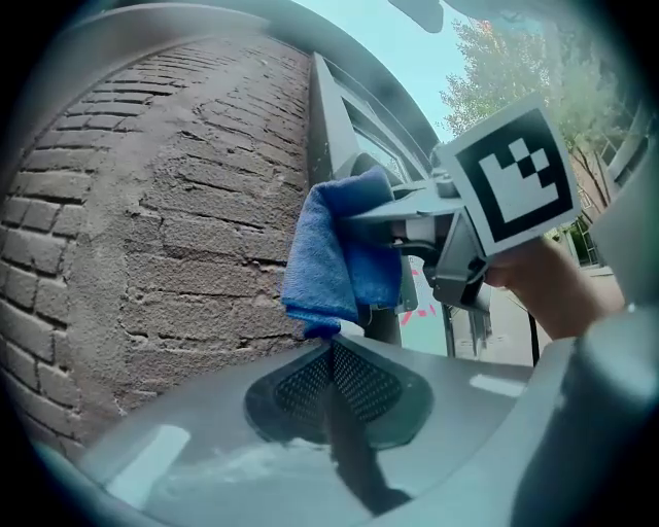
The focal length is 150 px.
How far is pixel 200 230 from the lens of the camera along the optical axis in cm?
20.7

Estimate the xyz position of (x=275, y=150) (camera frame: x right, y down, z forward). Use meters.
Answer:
(-0.150, -0.295, 0.352)

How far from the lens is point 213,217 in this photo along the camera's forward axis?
22.5cm

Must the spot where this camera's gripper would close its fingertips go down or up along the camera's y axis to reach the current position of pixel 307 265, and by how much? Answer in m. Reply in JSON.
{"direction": "up", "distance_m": 0.050}

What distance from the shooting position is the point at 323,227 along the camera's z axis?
120 millimetres

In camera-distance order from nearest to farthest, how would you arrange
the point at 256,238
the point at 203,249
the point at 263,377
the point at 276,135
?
1. the point at 263,377
2. the point at 203,249
3. the point at 256,238
4. the point at 276,135

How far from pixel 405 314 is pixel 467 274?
0.601 meters

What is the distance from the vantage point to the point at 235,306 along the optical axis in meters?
0.215

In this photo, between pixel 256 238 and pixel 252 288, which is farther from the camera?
pixel 256 238

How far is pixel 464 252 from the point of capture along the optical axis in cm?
7.6

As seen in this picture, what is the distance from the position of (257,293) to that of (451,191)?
0.275m

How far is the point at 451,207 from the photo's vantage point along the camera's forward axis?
69 mm

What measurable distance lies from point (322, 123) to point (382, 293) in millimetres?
473

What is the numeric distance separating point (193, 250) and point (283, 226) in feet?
0.566

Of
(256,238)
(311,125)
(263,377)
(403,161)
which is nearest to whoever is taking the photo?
(263,377)

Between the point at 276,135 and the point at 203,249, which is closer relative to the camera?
the point at 203,249

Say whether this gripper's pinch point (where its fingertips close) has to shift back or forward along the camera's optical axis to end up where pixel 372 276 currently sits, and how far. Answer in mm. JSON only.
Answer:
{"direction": "forward", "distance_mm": 28}

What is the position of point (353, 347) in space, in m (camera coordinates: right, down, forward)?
(0.014, 0.055, 0.090)

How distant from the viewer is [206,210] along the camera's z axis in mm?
219

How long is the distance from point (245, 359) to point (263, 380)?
19.7 centimetres

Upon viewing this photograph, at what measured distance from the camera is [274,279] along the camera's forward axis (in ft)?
0.879

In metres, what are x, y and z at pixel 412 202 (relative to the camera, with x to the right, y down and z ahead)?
(0.057, -0.042, 0.099)

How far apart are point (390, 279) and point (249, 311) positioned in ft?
0.709

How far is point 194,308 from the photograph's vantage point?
0.176m

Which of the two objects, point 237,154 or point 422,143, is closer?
point 237,154

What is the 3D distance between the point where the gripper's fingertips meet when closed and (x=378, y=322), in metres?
0.142

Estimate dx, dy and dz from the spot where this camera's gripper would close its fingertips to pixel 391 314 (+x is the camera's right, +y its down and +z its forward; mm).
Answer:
(97, 41, 144)
